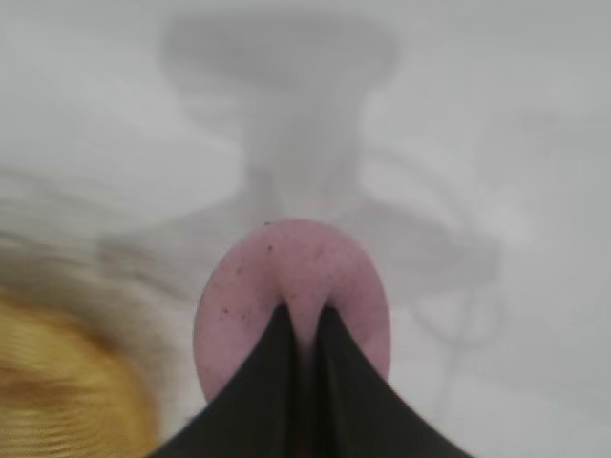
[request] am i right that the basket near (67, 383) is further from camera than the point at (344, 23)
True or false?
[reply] True
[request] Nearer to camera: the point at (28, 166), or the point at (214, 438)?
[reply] The point at (214, 438)
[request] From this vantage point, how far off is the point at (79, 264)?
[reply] 0.220 m
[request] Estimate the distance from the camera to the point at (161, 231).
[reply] 0.210 m
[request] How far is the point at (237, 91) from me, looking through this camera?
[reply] 0.186 m
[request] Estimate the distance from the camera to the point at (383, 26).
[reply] 0.174 m
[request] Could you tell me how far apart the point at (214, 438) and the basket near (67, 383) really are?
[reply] 0.169 m
